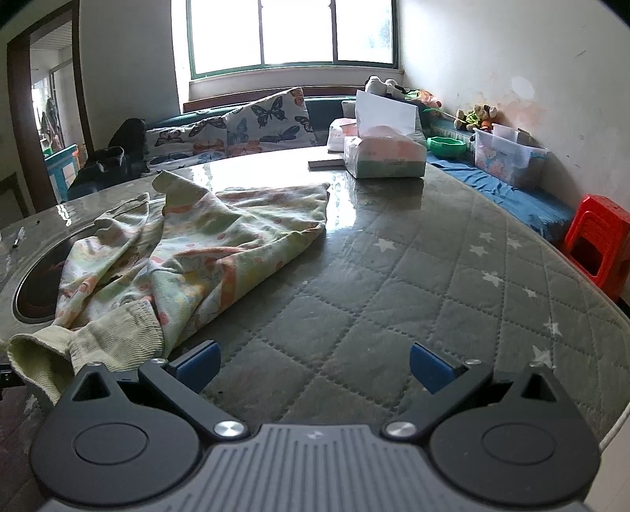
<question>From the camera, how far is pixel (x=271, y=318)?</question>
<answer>About 0.21m from the camera.</answer>
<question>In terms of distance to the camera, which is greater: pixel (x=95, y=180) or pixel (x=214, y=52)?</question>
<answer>Pixel (x=214, y=52) is deeper.</answer>
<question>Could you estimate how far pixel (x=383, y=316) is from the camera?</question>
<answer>It's about 0.21m away.</answer>
